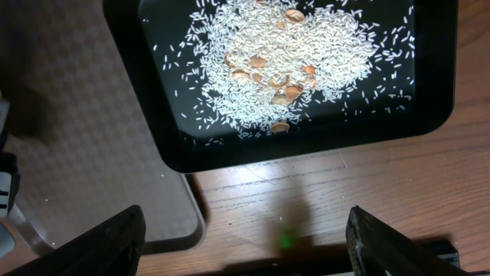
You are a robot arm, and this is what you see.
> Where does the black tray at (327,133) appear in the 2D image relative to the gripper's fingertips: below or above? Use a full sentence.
In the 2D image, the black tray at (327,133) is above the gripper's fingertips.
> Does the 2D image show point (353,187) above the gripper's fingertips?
Yes.
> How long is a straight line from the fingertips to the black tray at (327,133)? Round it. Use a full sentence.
The separation between the fingertips and the black tray at (327,133) measures 7 inches.
